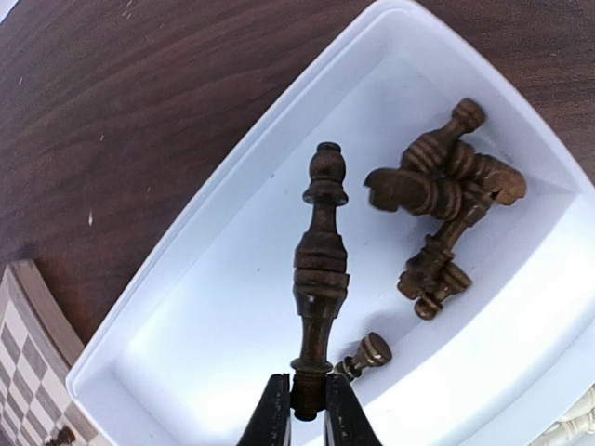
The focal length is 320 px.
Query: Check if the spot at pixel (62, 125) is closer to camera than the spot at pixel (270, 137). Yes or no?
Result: No.
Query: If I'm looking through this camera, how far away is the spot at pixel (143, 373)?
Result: 166 mm.
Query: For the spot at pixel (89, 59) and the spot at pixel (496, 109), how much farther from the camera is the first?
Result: 72 mm.
